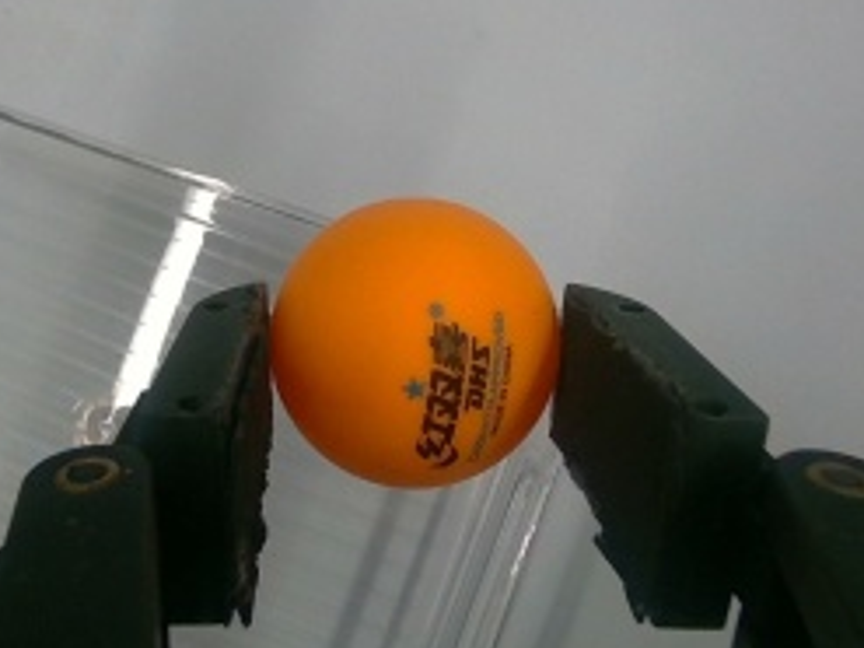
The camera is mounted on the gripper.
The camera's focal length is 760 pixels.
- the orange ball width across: 1.3 inches
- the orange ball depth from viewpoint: 3.1 inches
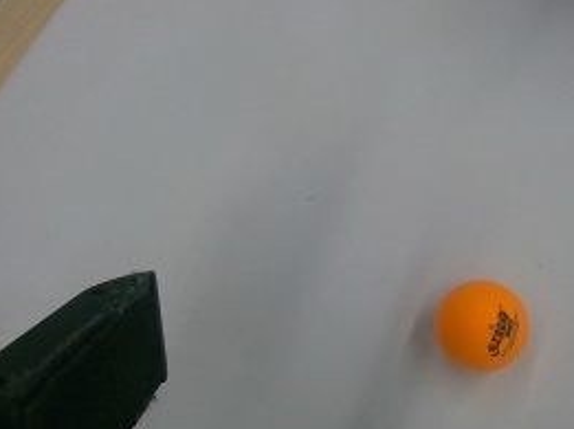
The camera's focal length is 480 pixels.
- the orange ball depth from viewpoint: 7.7 inches
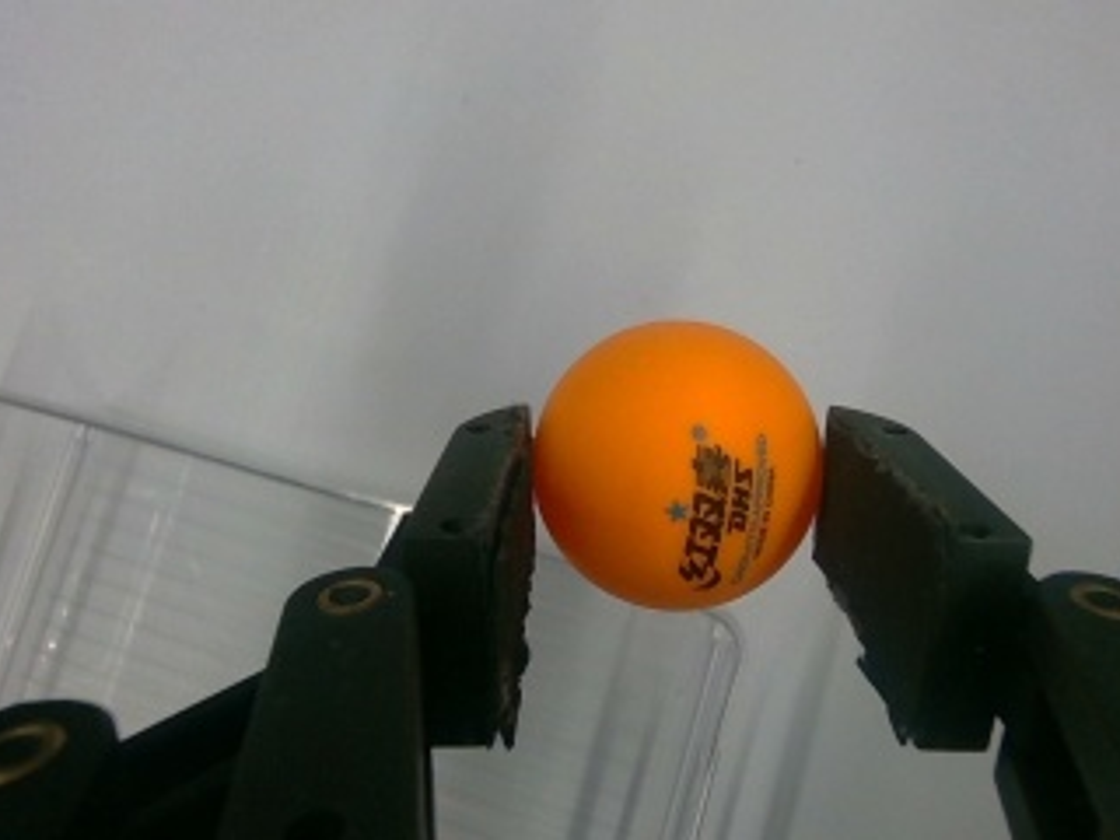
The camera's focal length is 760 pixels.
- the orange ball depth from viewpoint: 3.1 inches
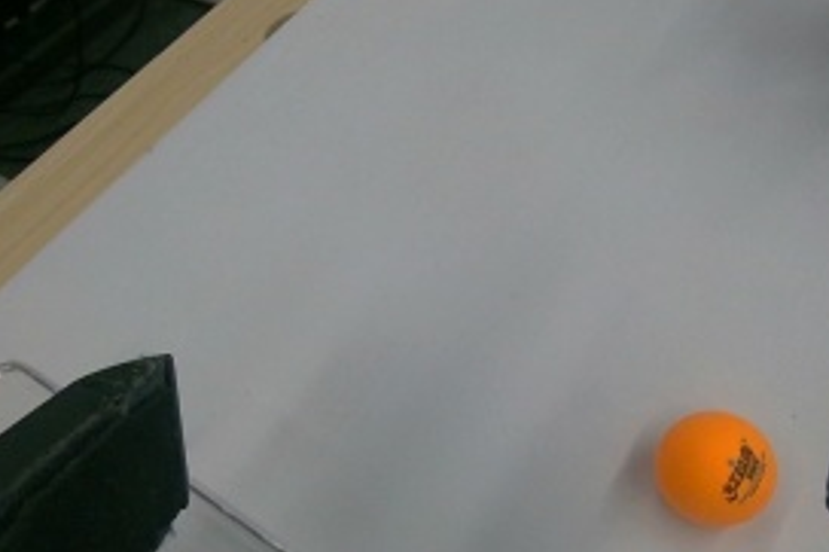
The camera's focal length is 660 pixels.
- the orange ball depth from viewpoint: 8.6 inches
